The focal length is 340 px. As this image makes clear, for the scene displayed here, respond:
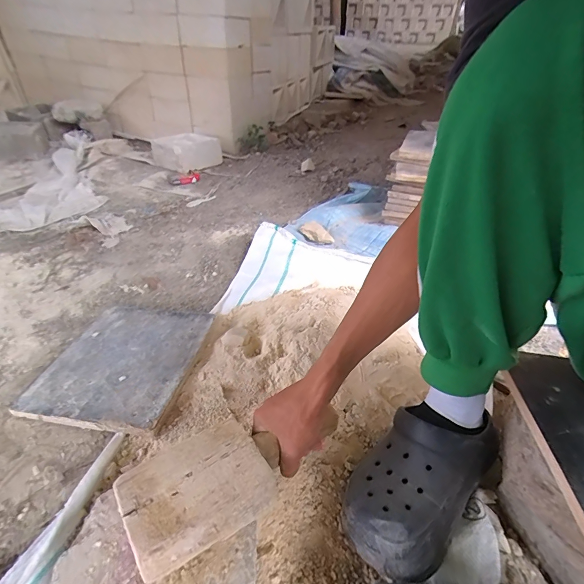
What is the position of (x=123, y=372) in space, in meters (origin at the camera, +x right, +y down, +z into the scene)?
(-0.273, 0.130, 0.550)

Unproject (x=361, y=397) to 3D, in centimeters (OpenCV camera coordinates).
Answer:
(10.8, 16.3, 52.5)

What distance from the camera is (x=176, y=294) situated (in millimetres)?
762

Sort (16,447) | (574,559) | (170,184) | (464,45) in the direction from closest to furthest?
1. (464,45)
2. (574,559)
3. (16,447)
4. (170,184)

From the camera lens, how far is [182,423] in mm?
484

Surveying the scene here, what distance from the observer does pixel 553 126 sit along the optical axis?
0.187 meters

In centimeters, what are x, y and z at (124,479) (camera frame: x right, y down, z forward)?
(-17.5, 19.6, 35.4)

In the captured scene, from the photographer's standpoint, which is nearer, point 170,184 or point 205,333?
point 205,333

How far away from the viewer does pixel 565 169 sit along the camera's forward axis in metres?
0.196

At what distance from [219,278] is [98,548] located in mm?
534

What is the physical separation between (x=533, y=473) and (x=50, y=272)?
932 millimetres

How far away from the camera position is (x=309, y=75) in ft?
7.165

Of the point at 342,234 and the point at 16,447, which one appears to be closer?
the point at 16,447

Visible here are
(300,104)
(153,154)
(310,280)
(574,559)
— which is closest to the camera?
(574,559)

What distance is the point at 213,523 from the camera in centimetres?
32.0

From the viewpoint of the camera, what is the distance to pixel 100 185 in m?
1.132

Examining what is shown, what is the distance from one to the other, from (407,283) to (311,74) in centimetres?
227.9

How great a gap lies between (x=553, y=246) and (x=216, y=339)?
520 mm

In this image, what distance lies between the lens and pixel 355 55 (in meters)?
2.422

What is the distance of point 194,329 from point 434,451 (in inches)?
16.82

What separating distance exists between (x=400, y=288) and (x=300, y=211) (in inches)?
29.07

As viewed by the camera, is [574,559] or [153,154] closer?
[574,559]

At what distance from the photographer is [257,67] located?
1.569 m
